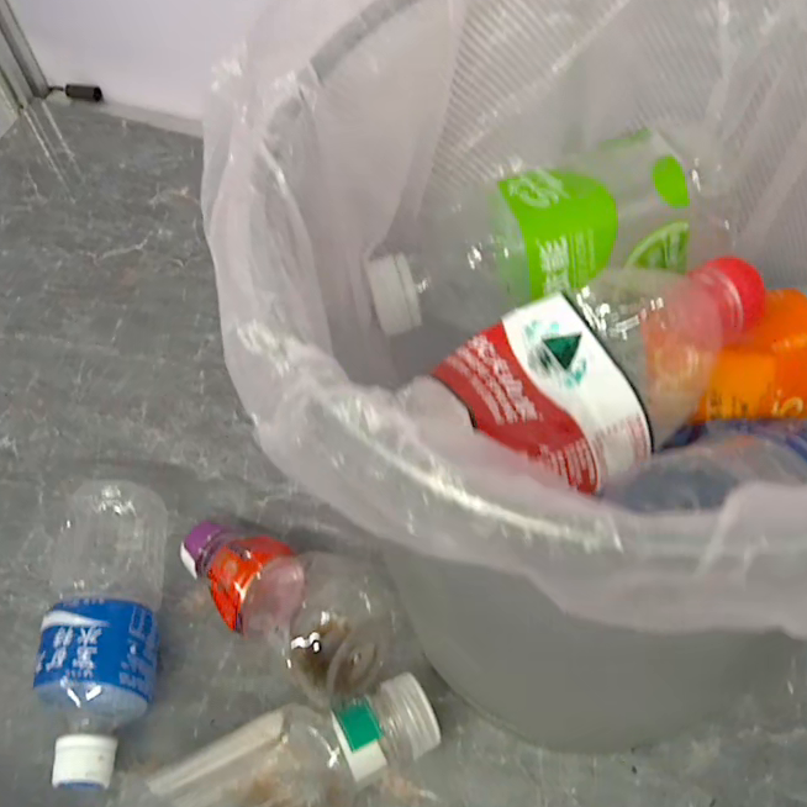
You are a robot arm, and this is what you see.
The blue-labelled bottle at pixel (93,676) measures 2.5in across.
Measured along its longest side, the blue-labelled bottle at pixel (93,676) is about 6.5in.
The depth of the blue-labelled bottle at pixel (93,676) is 17.5in.
